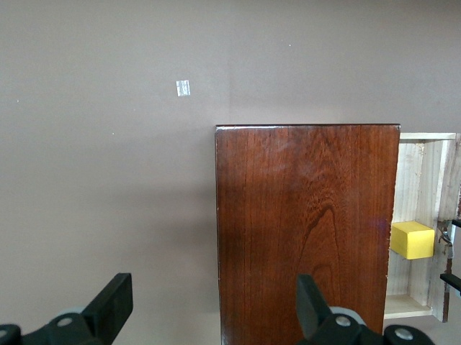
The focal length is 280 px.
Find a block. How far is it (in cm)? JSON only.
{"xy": [412, 238], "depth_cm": 46.5}
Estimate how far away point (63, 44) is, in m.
0.52
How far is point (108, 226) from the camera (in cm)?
58.4
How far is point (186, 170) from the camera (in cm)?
57.9
